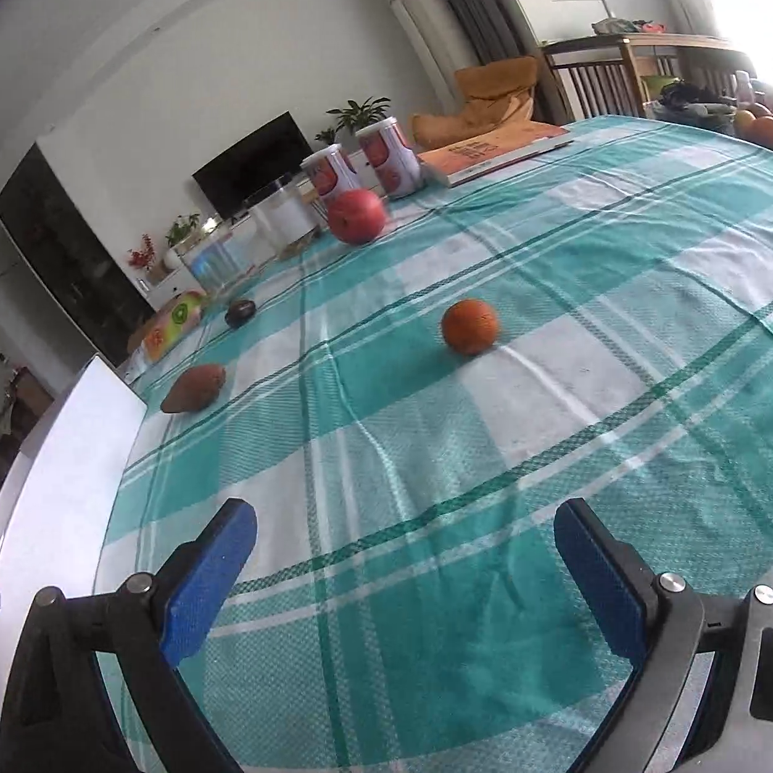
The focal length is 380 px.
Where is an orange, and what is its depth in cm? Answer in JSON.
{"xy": [470, 326], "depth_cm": 20.0}
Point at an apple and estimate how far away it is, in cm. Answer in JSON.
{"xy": [356, 215], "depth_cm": 38.7}
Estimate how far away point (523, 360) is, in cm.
19.2
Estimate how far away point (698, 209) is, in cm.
21.0
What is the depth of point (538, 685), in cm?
9.1
